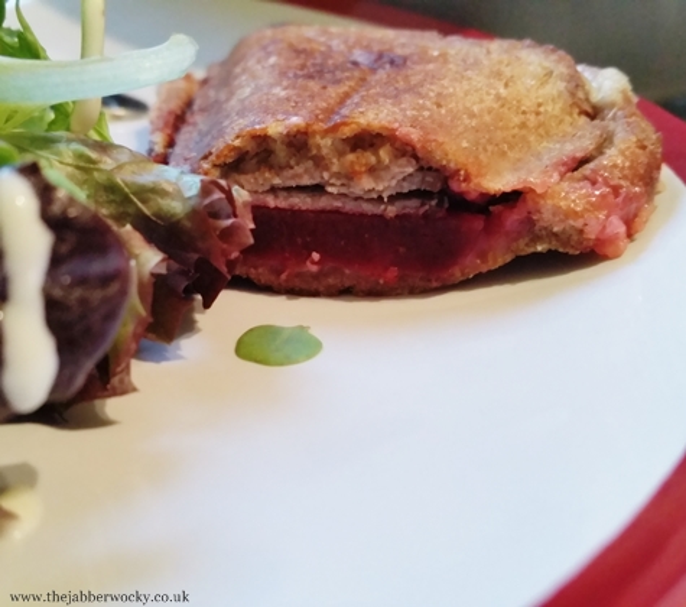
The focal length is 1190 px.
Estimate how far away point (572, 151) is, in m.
0.252
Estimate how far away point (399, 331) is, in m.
0.235
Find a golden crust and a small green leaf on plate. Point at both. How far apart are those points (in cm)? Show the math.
Golden crust: pixel (431, 135), depth ≈ 23.9 cm
Small green leaf on plate: pixel (278, 346), depth ≈ 23.0 cm
Gap across the image ≈ 5.2 cm
Depth gap = 23.9 - 23.0 = 0.9 cm
Total distance = sqrt(gap across the image^2 + depth gap^2) = sqrt(5.2^2 + 0.9^2) = 5.3 cm
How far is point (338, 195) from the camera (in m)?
0.249
